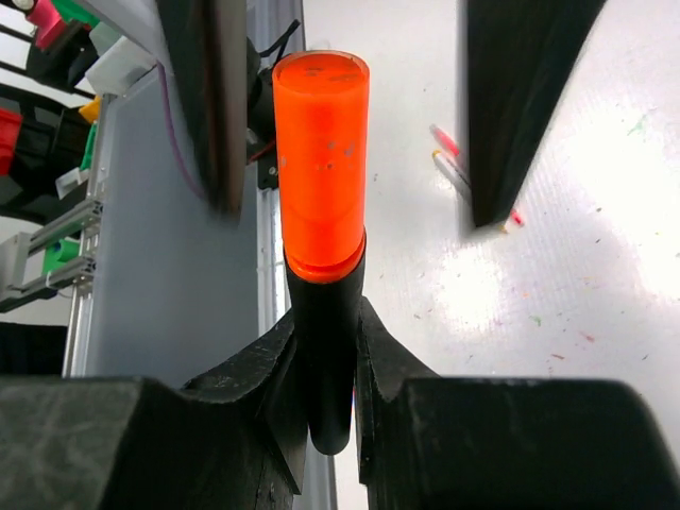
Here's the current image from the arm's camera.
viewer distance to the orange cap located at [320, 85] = 6 cm
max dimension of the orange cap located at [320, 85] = 4 cm
